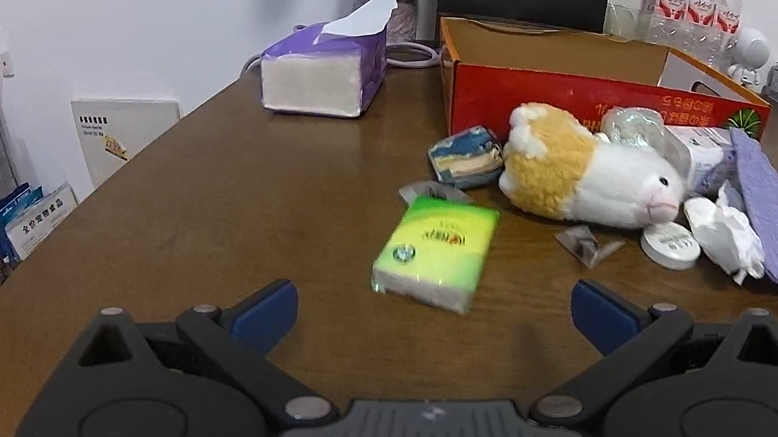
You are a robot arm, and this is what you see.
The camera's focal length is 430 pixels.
To move the white tissue @ (724, 232) away from the middle of the image, do I slide it right or left?
Right.
Scanning upward from the bottom edge of the image, which of the yellow-and-white plush animal @ (564, 173) or the round white lid @ (669, 246) do you hit first?
The round white lid.
Hauling the white tissue @ (724, 232) over to the yellow-and-white plush animal @ (564, 173), which side of the white tissue @ (724, 232) is the trailing side, left or right?
Right.
Filling the blank in 'the green tissue pack @ (433, 258) is to the ___ of the yellow-and-white plush animal @ (564, 173)', which word makes it false, right or left?
Right.
Suppose the green tissue pack @ (433, 258) leans over sideways onto the round white lid @ (669, 246). Which side of the green tissue pack @ (433, 258) should be propped, right or left, camera's view?
Right.
